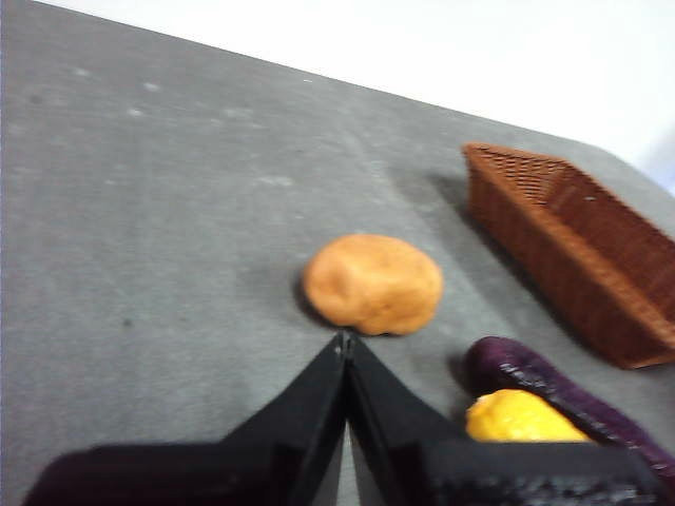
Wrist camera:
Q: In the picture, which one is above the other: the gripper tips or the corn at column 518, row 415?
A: the gripper tips
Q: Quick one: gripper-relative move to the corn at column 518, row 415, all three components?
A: 0.089 m to the right, then 0.093 m down, then 0.087 m forward
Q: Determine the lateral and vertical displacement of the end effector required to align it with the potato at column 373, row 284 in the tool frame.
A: 0.016 m to the right, then 0.039 m down
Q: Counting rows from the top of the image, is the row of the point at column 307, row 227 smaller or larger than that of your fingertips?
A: smaller
